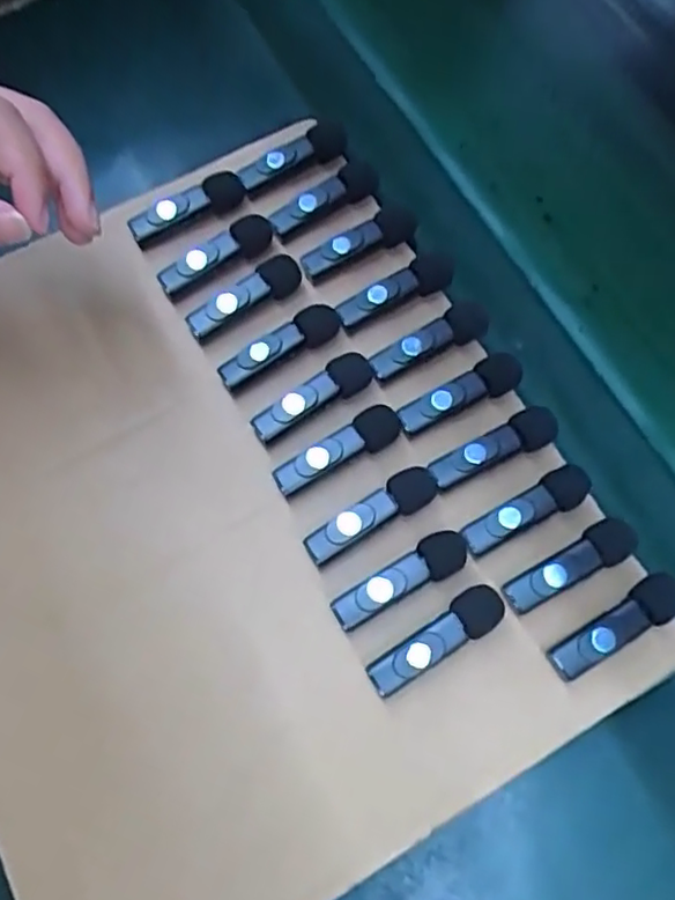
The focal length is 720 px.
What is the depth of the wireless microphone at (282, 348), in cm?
35.8
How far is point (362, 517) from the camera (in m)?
0.324
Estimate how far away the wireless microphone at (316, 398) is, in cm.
35.1
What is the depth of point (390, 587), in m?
0.314
